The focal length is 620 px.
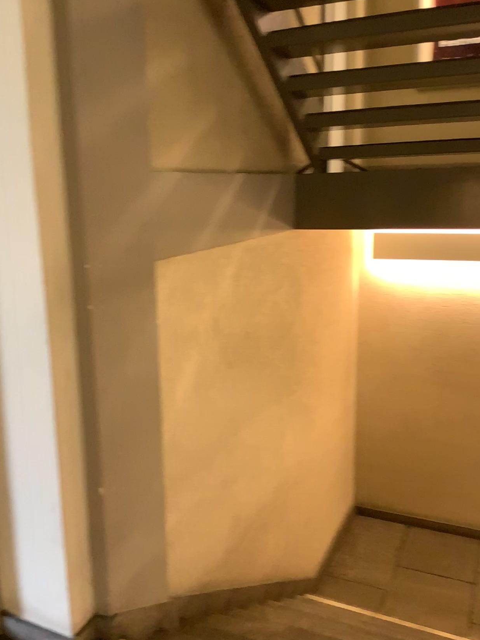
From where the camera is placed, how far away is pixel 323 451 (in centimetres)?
497

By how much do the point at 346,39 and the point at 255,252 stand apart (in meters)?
1.33

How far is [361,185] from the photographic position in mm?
3914

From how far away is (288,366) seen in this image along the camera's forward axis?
13.9ft

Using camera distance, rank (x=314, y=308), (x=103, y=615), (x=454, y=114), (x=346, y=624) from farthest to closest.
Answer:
(x=314, y=308) → (x=346, y=624) → (x=454, y=114) → (x=103, y=615)

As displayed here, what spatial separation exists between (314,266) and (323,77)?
168cm

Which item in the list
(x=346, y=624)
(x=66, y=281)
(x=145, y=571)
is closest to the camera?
(x=66, y=281)

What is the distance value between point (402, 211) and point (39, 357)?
8.20ft

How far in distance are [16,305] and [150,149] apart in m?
0.92

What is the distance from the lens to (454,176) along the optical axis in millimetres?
3719

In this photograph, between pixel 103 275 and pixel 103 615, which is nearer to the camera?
pixel 103 275

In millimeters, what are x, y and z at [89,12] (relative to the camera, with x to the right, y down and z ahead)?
(-499, -1018, 2030)

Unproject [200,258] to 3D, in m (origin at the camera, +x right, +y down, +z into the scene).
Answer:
(-0.20, -0.32, 3.17)

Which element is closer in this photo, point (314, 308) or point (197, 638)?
point (197, 638)

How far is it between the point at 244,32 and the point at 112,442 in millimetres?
2104

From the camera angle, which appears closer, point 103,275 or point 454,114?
point 103,275

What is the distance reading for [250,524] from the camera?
13.0 feet

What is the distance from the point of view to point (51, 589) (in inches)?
93.5

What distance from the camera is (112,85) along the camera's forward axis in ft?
7.49

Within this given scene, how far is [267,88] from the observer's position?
3.37 meters

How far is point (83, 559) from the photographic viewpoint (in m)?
2.37

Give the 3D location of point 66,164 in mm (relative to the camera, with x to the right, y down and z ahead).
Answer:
(-600, -535, 2120)

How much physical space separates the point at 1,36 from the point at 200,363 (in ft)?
6.01
